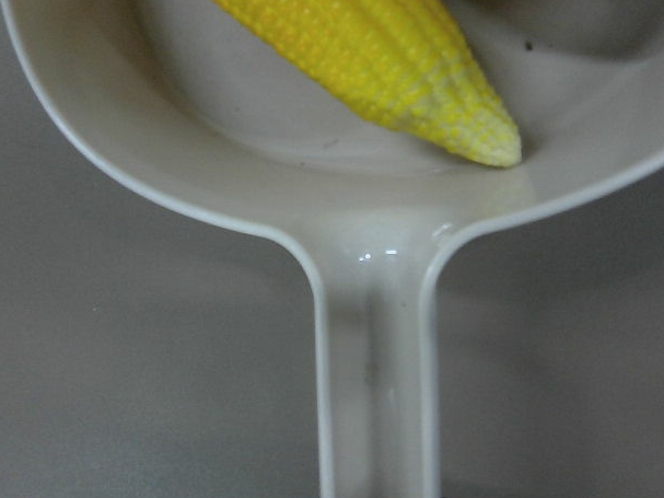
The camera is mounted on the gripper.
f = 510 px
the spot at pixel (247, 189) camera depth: 6.0 in
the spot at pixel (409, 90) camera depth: 5.5 in
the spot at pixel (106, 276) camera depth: 8.7 in
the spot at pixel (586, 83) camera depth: 6.4 in
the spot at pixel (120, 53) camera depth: 6.9 in
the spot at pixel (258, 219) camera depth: 5.4 in
